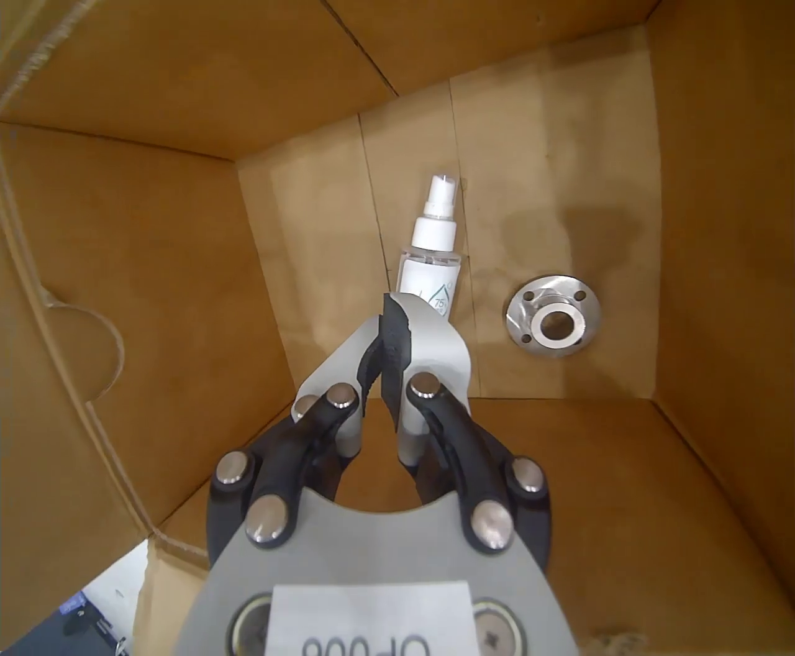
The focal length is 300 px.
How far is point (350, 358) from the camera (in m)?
0.106
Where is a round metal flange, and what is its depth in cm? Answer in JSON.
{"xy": [553, 315], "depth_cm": 19.1}
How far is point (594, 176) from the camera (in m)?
0.164
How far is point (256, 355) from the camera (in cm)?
26.0
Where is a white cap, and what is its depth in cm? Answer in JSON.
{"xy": [435, 231], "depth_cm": 17.6}
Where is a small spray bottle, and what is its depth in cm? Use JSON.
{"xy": [429, 265], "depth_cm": 17.8}
